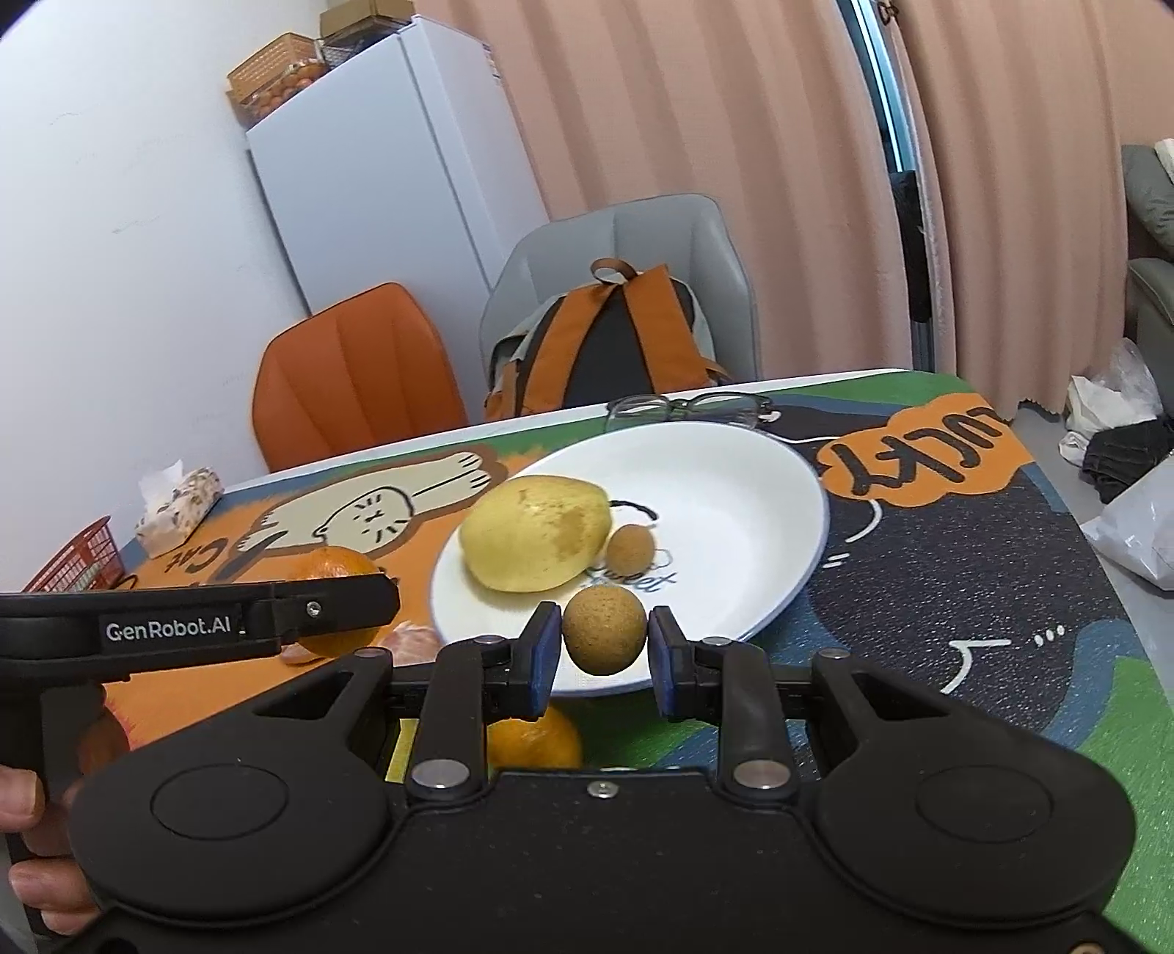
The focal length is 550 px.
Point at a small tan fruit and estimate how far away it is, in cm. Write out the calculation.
Location: (605, 621)
Edges: (604, 584), (604, 675)
Apparent size = 675 - 584 = 91 px
True size ≈ 2.3 cm
Depth = focal length × true size / apparent size = 550 × 2.3 / 91 = 13.9 cm
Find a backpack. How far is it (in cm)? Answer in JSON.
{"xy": [601, 343], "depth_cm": 73.5}
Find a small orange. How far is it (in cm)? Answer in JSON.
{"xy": [548, 743], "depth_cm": 18.4}
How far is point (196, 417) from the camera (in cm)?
88.1
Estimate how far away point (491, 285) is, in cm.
108.3
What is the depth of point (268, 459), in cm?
104.0
